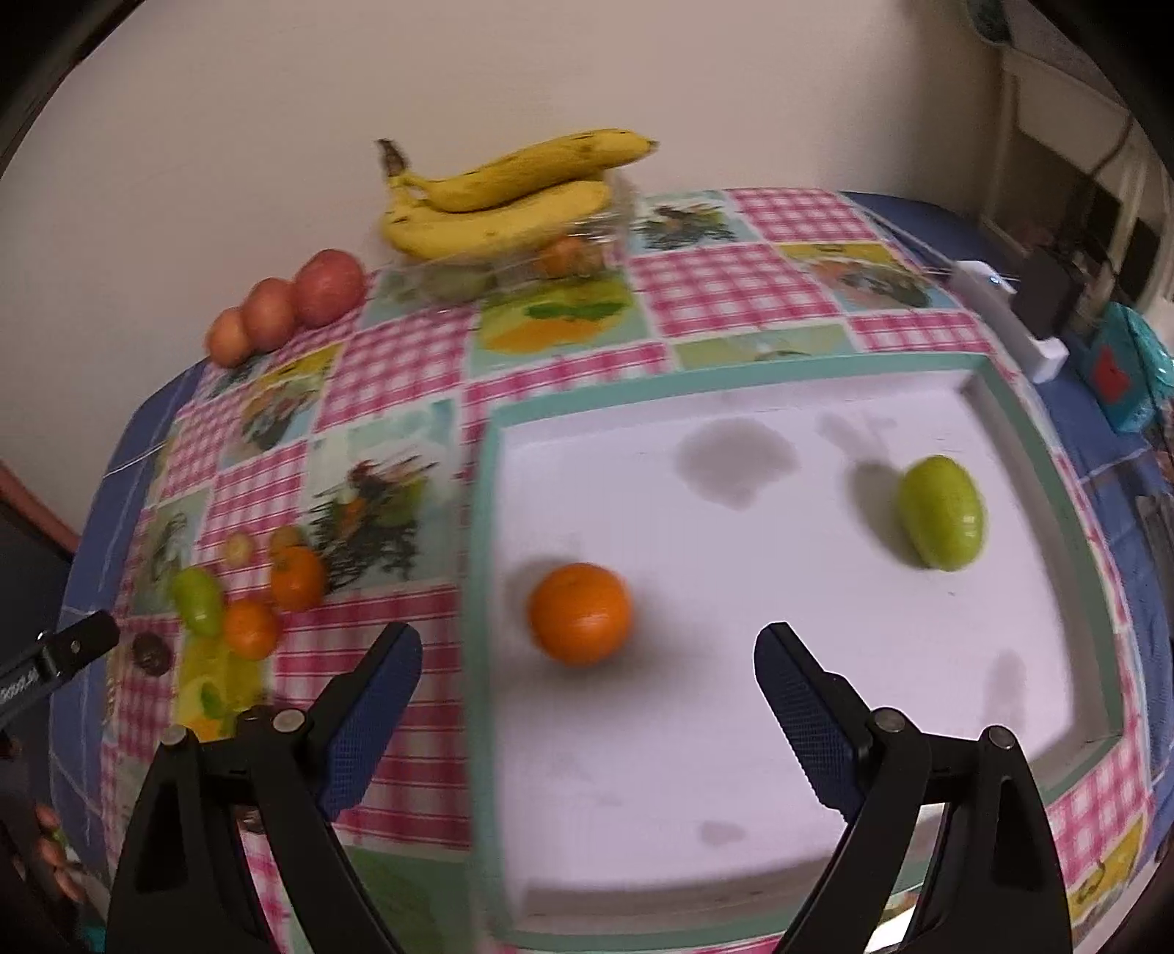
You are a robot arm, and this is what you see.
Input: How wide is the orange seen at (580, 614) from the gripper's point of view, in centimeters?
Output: 3.8 centimeters.
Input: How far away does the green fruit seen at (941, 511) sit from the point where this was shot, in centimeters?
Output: 13.9 centimeters.
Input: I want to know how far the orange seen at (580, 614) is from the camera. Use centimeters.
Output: 15.1 centimeters.
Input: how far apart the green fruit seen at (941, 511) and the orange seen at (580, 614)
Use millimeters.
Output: 149 millimeters.
